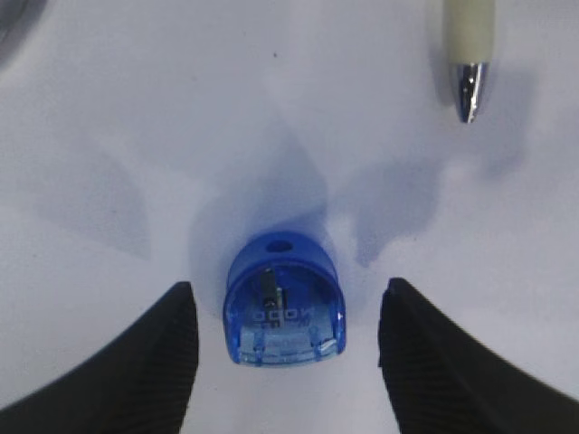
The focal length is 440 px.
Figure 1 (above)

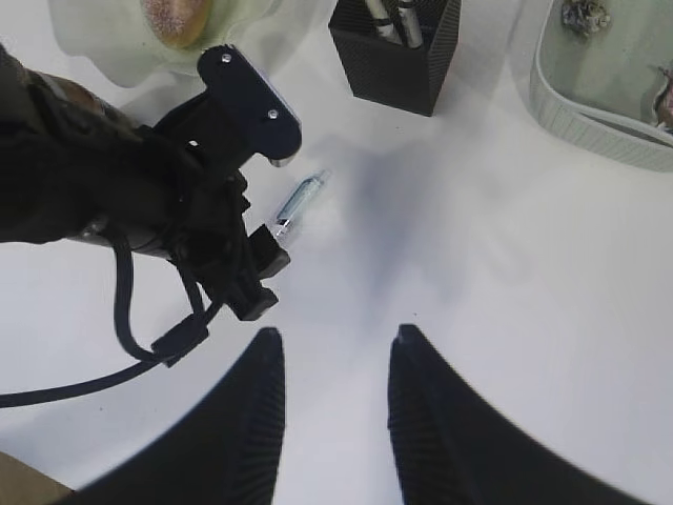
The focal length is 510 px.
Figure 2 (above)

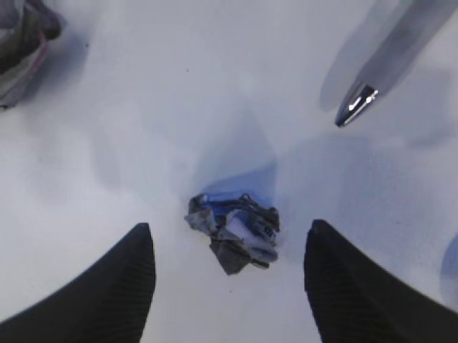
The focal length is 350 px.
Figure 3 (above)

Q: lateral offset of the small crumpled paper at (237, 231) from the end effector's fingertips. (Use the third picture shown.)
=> 0.4 cm to the right or so.
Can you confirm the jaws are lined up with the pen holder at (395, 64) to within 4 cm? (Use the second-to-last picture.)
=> no
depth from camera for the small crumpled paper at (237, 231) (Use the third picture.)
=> 12.1 cm.
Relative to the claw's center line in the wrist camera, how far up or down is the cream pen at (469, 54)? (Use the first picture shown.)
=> About 6.0 cm up.
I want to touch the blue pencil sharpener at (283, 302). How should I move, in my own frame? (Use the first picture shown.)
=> You'd move 0.1 cm to the left, 0.6 cm down and 0.3 cm forward.
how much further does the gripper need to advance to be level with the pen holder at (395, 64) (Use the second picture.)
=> Looks like 28.0 cm.
